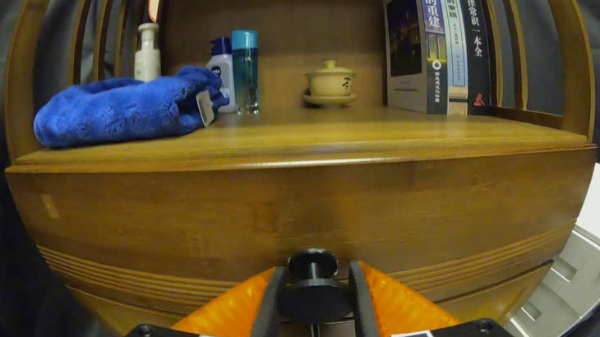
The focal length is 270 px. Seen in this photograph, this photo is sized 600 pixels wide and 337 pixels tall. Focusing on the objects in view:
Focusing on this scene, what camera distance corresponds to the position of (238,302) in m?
0.110

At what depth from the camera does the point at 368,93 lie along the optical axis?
0.485 meters

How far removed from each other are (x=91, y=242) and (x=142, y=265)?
0.163 ft

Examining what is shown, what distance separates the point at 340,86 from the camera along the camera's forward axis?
0.392 meters

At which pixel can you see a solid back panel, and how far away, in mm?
(283,20), 440 mm

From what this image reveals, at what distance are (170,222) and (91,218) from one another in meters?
0.070

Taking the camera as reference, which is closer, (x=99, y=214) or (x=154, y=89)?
(x=99, y=214)

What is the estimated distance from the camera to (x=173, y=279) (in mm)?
160

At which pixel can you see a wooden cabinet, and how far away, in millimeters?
(300, 218), 151 millimeters

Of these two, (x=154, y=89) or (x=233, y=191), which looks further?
(x=154, y=89)

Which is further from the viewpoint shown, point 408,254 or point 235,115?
point 235,115

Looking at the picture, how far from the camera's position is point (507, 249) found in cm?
16.6

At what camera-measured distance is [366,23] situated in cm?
44.2

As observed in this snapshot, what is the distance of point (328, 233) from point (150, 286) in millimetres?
143

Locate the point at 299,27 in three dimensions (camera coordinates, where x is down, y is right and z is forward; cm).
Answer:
(-30.5, -0.4, 44.5)

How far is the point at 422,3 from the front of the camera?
266mm

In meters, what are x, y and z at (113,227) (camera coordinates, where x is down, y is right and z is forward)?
(0.046, -0.127, 0.147)

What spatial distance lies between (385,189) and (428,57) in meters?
0.251

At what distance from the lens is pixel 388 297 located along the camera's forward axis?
0.352 feet
